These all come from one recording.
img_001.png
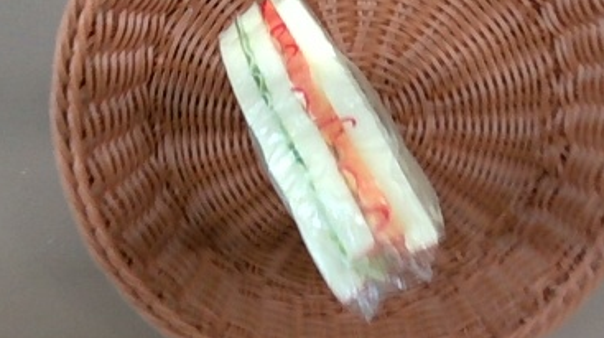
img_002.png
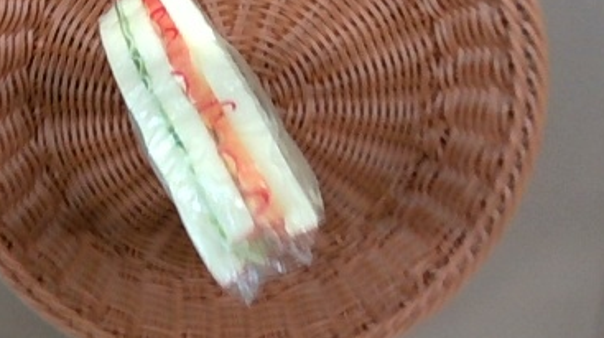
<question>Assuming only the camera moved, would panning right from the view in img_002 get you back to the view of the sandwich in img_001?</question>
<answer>No.</answer>
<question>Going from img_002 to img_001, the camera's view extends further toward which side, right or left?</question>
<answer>Left.</answer>
